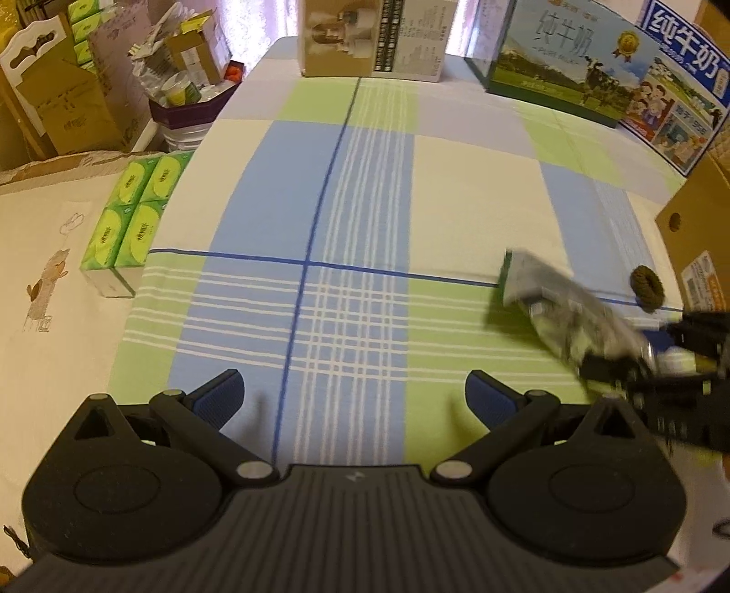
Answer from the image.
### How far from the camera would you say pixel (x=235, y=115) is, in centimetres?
31.8 centimetres

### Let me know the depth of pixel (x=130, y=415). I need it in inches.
3.1 inches

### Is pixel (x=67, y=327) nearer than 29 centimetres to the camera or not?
No

